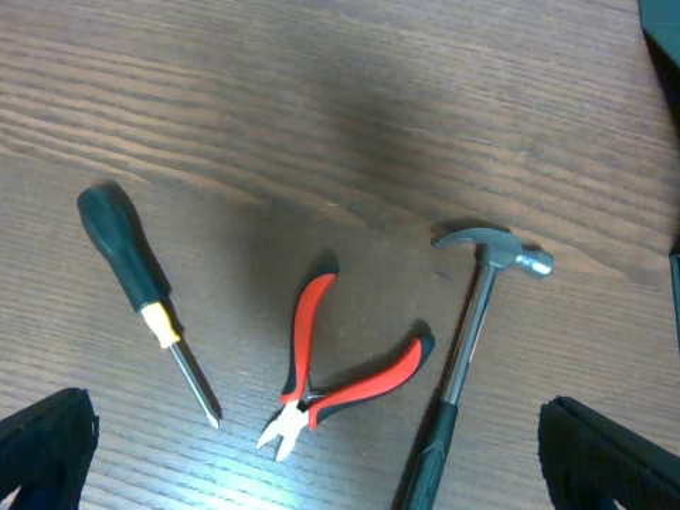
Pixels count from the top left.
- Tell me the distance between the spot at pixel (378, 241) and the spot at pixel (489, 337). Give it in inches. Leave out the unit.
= 3.3
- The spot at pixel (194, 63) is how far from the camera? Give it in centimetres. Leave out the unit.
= 29.2
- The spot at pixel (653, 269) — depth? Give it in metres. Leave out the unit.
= 0.287
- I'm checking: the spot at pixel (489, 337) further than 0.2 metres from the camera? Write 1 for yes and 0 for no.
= 1
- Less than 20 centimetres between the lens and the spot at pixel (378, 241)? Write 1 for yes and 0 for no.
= 0
